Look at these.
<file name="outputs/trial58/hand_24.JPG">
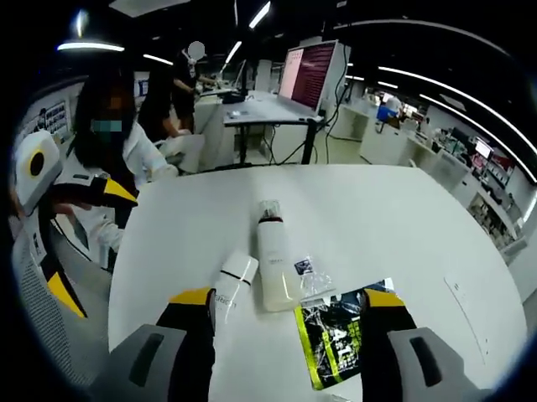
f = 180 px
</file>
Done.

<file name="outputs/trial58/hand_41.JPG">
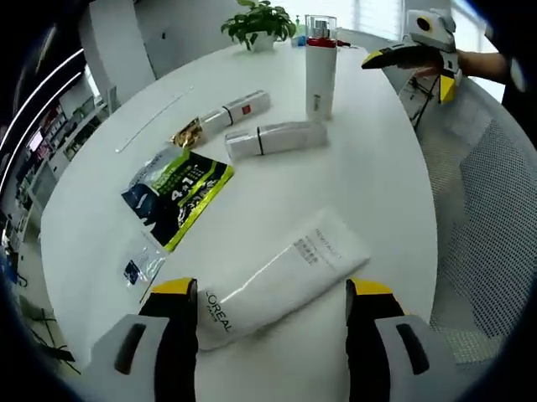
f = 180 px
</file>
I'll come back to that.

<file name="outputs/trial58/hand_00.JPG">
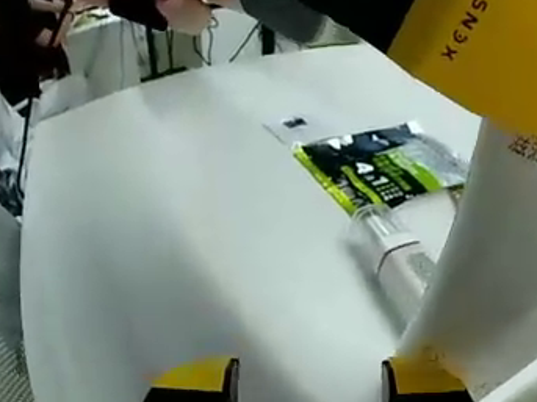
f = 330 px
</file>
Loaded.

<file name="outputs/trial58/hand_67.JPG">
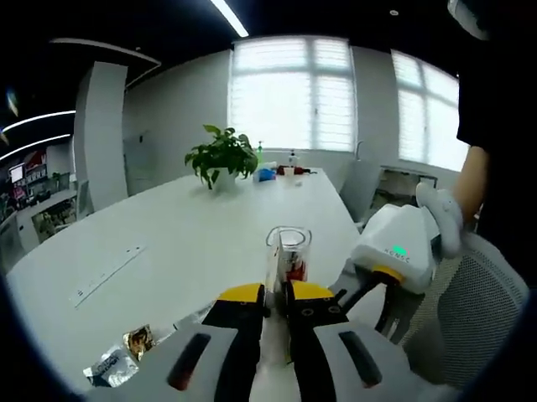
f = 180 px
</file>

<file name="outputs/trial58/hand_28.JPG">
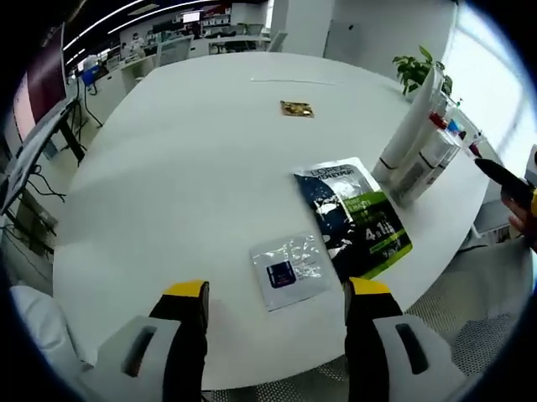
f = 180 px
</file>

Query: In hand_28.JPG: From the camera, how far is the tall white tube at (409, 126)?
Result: 149 mm
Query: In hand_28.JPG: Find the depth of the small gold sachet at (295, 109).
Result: 323 mm
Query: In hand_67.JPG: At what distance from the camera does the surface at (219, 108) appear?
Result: 2276 mm
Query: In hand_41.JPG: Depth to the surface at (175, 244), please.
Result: 157 mm
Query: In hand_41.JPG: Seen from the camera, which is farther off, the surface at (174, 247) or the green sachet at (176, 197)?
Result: the green sachet at (176, 197)
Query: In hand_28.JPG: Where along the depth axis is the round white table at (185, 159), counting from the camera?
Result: 224 mm
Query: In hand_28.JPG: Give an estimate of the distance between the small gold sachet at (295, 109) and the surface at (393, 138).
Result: 209 mm
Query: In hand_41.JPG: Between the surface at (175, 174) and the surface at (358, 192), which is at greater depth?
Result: the surface at (175, 174)
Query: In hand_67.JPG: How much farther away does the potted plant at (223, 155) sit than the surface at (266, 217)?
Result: 211 mm
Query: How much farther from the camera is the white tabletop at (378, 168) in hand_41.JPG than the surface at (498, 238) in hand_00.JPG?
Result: 128 mm
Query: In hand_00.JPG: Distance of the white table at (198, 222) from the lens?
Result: 243 mm
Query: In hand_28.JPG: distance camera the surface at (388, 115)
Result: 400 mm
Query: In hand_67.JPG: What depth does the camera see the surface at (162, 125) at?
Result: 2477 mm
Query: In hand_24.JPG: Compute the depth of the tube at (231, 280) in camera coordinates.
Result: 184 mm
